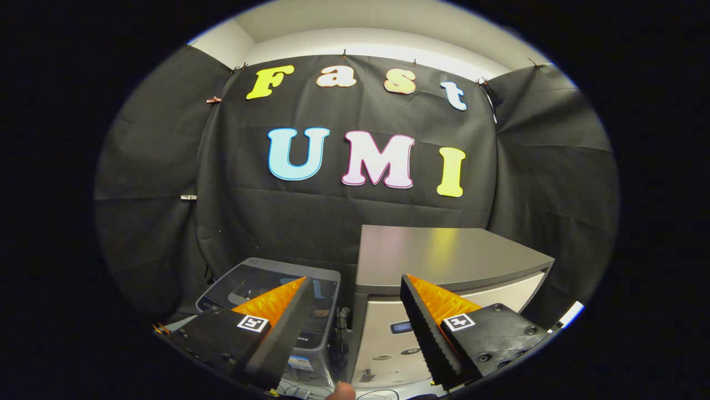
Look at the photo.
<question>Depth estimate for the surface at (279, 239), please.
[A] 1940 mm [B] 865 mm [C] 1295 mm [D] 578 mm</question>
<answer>B</answer>
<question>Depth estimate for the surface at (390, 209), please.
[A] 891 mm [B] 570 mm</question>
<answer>A</answer>
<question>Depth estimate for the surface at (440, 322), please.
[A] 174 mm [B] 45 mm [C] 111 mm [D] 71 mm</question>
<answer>D</answer>
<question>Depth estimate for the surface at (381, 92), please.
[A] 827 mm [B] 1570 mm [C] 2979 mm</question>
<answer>A</answer>
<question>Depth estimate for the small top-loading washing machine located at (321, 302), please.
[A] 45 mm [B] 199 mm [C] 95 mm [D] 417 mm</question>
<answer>D</answer>
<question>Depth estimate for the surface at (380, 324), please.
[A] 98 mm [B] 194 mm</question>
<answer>B</answer>
